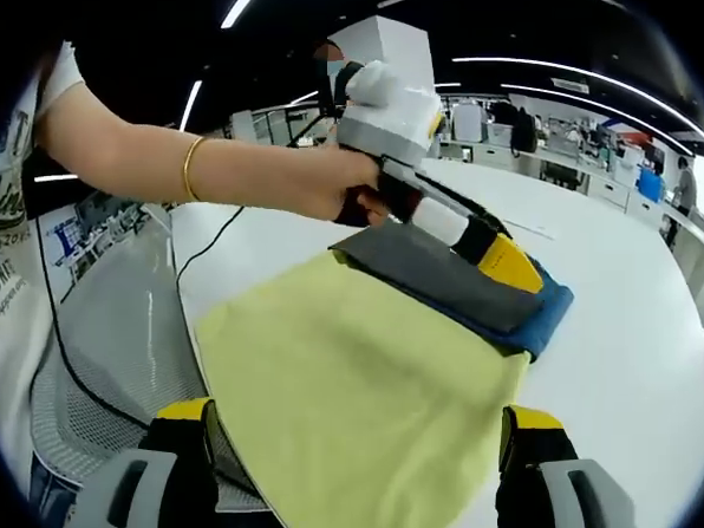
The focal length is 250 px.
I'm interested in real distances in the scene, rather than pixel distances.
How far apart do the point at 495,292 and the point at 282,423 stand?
0.272 m

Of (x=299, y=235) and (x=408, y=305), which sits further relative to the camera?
(x=299, y=235)

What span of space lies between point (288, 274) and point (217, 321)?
0.416ft

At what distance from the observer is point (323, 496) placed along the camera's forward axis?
0.116m

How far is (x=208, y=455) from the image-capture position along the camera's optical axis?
5.6cm

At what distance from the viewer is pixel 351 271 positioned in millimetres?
353

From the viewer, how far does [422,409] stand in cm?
16.9

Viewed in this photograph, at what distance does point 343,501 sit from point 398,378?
0.379 ft

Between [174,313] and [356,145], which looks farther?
[174,313]

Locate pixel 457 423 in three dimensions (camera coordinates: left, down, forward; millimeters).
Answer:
(-82, 121, 151)

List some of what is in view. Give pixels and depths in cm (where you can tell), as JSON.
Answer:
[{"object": "yellow shirt", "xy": [358, 372], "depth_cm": 21.0}, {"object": "white table", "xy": [630, 337]}, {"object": "blue sleeve", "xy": [547, 307], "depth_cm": 22.3}, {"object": "mesh chair", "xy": [98, 372]}]

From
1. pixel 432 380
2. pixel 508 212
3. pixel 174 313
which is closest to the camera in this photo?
pixel 432 380

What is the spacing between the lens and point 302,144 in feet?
4.930

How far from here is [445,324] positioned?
24.3cm

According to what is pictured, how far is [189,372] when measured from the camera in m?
0.229

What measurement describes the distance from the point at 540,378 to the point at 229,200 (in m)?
0.316

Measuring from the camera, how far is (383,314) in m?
0.270

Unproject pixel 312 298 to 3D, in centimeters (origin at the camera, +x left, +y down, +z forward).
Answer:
(5.0, 4.3, 31.1)
